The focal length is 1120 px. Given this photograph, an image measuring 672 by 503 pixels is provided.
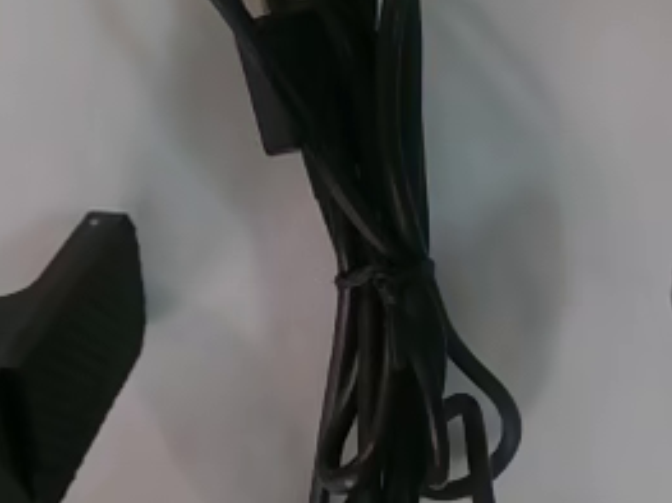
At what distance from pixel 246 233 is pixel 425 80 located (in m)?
0.038

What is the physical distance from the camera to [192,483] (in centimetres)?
16.9

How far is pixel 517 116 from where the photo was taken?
0.182 meters

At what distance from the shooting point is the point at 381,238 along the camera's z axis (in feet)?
0.520

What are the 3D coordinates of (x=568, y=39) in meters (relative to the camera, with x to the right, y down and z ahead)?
(0.039, -0.035, 0.184)

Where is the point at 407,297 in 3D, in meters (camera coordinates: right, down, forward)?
(0.010, 0.007, 0.162)

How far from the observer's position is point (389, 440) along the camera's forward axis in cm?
16.6

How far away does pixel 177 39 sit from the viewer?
0.536 feet

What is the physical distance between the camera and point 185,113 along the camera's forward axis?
6.48 inches

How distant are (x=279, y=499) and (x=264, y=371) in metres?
0.020

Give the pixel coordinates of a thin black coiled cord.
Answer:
[356,82]

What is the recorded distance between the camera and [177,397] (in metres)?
0.167

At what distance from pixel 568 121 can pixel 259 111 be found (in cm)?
5.7

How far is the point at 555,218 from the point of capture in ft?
0.610
